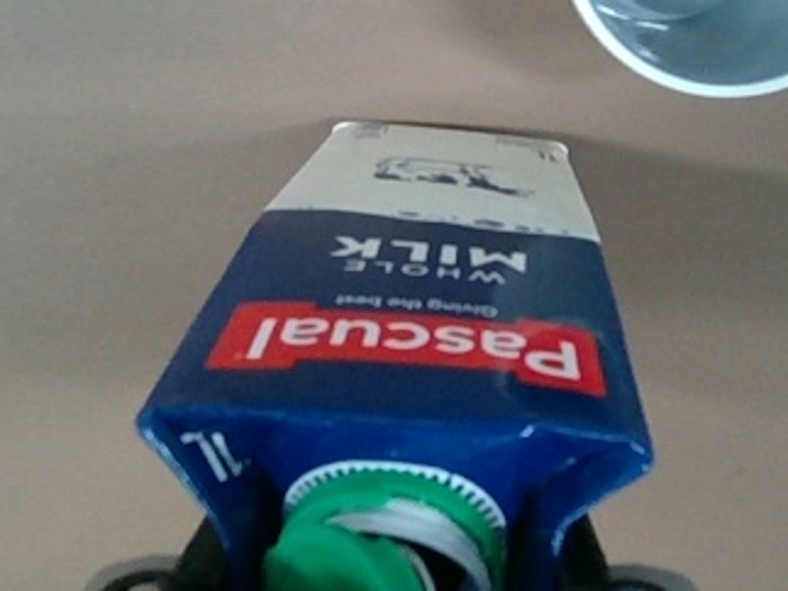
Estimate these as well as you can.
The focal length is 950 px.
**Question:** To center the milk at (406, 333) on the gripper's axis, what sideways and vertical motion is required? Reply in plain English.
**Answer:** The offset is 2 mm right and 43 mm up.

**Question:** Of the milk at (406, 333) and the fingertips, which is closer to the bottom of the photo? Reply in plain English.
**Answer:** The fingertips are closer to the bottom edge than the milk at (406, 333).

